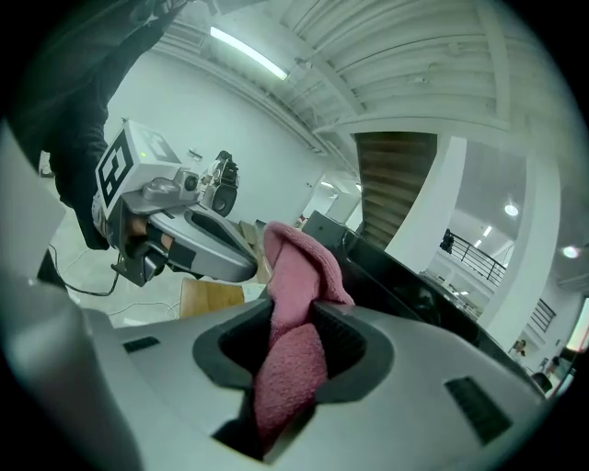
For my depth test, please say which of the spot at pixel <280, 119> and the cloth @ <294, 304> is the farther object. The spot at pixel <280, 119>
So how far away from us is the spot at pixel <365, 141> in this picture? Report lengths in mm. 1881 millimeters
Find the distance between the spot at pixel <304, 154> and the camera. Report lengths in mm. 3117 millimeters
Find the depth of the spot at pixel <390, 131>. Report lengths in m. 1.322 meters
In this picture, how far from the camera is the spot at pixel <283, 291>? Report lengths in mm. 99 millimeters
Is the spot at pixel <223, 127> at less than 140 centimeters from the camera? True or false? False
